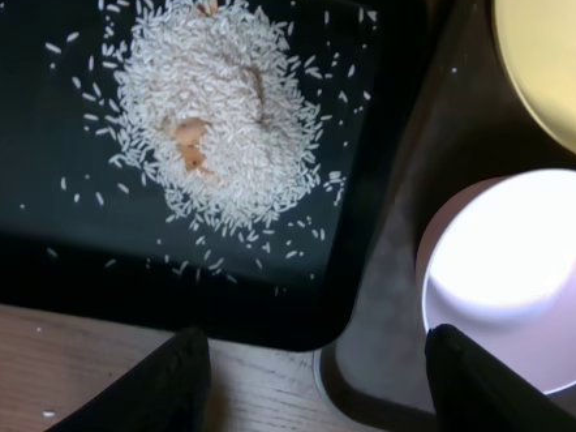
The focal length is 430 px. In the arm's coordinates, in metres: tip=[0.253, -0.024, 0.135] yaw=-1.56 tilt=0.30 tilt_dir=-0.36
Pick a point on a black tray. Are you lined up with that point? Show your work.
Black tray: at (0, 125)
Spot straight below the gripper: (284, 213)
Gap right in the image ≈ -0.144 m
Gap up in the image ≈ 0.047 m
Image right, in the arm's axes = (cos(yaw), sin(yaw)) = (cos(-1.56), sin(-1.56)) = (0.011, -1.000)
Image up, in the arm's axes = (-sin(yaw), cos(yaw)) = (1.000, 0.011)
Move = gap right * image right + gap up * image up = -0.144 * (0.011, -1.000) + 0.047 * (1.000, 0.011) = (0.045, 0.145) m
New position = tip + move = (0.253, -0.024) + (0.045, 0.145) = (0.298, 0.121) m
Distance to move = sqrt(0.045^2 + 0.145^2) = 0.152 m
Lined up (within 0.02 m)? 0.152 >= 0.02, so no
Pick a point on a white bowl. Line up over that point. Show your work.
White bowl: at (536, 264)
Spot straight below the gripper: (284, 213)
Gap right in the image ≈ 0.152 m
Gap up in the image ≈ -0.033 m
Image right, in the arm's axes = (cos(yaw), sin(yaw)) = (cos(-1.56), sin(-1.56)) = (0.011, -1.000)
Image up, in the arm's axes = (-sin(yaw), cos(yaw)) = (1.000, 0.011)
Move = gap right * image right + gap up * image up = 0.152 * (0.011, -1.000) + (-0.033) * (1.000, 0.011) = (-0.031, -0.152) m
New position = tip + move = (0.253, -0.024) + (-0.031, -0.152) = (0.222, -0.176) m
Distance to move = sqrt((-0.031)^2 + (-0.152)^2) = 0.155 m
Lined up already (within 0.02 m)? 0.155 >= 0.02, so no
